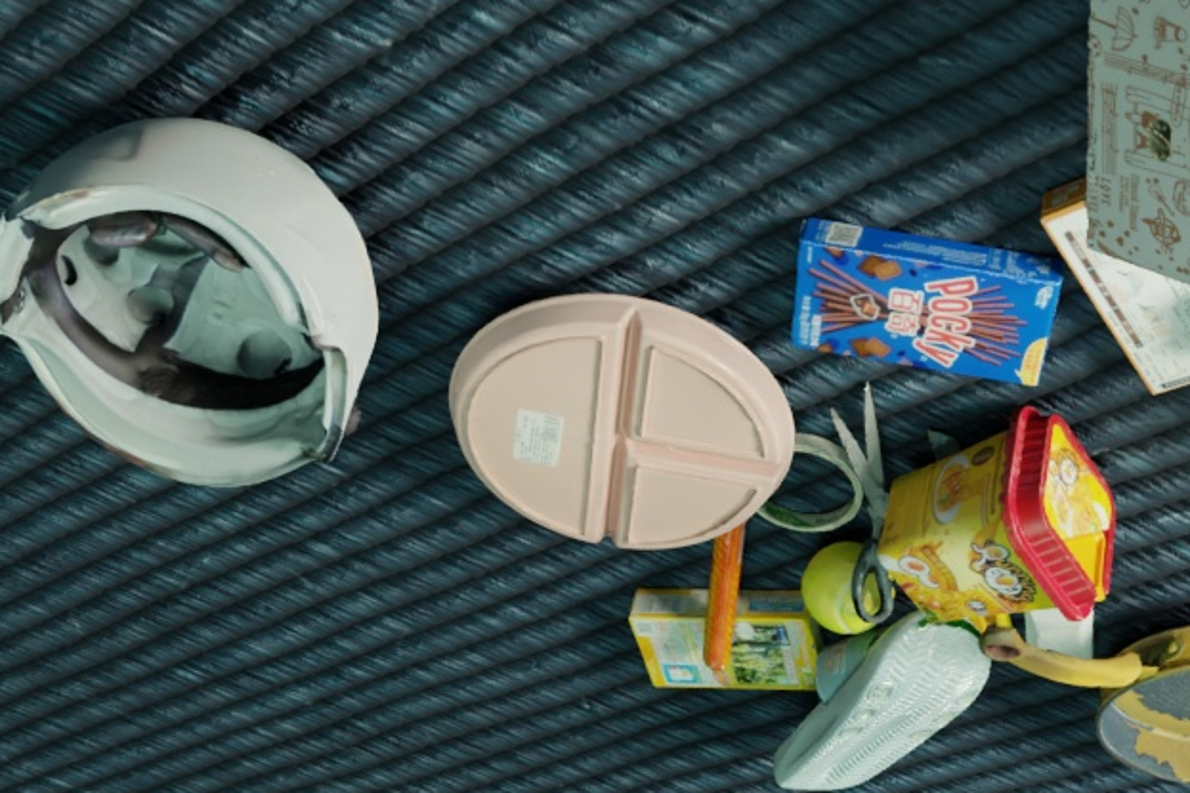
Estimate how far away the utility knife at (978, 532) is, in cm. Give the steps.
Edge pixels: (974, 446), (988, 628)
True size across the view ≈ 12.7 cm
Apparent size = √((988 - 974)² + (628 - 446)²) = 183 px
Focal length ≈ 1750 px
Distance from the camera = focal length · true size / apparent size = 1750 · 12.7 / 183 = 121.4 cm
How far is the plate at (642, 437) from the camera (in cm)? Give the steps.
Edge pixels: (452, 421), (794, 421)
True size across the view ≈ 22.4 cm
Apparent size = 794 - 452 = 342 px
Distance from the camera = focal length · true size / apparent size = 1750 · 22.4 / 342 = 114.6 cm
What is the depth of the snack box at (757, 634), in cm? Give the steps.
Edge pixels: (630, 626), (817, 631)
True size across the view ≈ 14.2 cm
Apparent size = √((817 - 630)² + (631 - 626)²) = 187 px
Distance from the camera = focal length · true size / apparent size = 1750 · 14.2 / 187 = 132.9 cm
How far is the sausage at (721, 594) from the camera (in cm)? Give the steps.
Edge pixels: (739, 524), (720, 683)
True size across the view ≈ 11.5 cm
Apparent size = √((739 - 720)² + (683 - 524)²) = 160 px
Distance from the camera = focal length · true size / apparent size = 1750 · 11.5 / 160 = 125.8 cm
